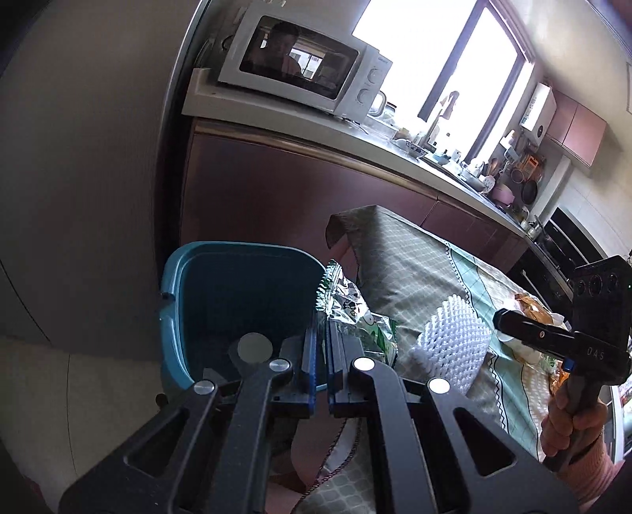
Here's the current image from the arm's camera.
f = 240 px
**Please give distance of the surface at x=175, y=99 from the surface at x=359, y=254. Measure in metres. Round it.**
0.40m

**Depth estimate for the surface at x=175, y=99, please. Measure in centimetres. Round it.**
29cm

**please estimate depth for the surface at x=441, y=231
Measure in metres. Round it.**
0.87m

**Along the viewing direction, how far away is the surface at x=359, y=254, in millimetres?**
381mm

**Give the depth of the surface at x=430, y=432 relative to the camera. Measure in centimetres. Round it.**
5cm

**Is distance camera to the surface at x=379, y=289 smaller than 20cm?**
nope

